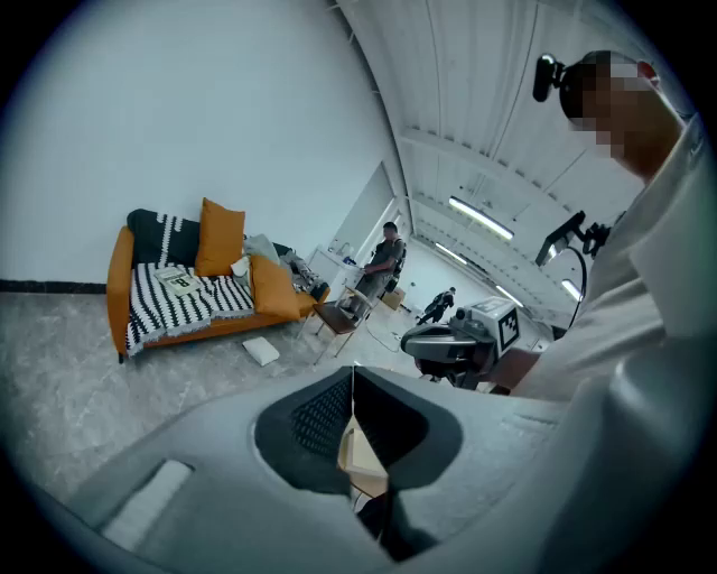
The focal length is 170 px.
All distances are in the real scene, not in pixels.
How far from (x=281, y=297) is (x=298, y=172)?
1.11m

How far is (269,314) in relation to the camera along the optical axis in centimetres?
101.8

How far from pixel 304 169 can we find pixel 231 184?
2.170 feet

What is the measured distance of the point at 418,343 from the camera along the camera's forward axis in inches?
7.52

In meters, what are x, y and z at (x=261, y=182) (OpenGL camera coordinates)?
(-0.757, 0.823, -1.102)

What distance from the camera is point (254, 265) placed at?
44.64 inches

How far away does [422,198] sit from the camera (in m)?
3.08

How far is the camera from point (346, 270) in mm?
2259

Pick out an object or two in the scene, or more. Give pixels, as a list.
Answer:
- book [177,280]

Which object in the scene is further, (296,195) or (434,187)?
(434,187)

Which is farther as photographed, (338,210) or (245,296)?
(338,210)

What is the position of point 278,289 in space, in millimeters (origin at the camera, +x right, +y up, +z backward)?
(-572, -23, -1151)

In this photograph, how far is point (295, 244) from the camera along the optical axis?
6.023 feet

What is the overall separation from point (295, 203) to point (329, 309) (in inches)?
43.26

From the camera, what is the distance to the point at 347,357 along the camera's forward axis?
1.80 m

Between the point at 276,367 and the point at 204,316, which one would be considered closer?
the point at 204,316

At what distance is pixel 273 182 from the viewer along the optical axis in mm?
1183

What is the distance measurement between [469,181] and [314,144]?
204.0cm
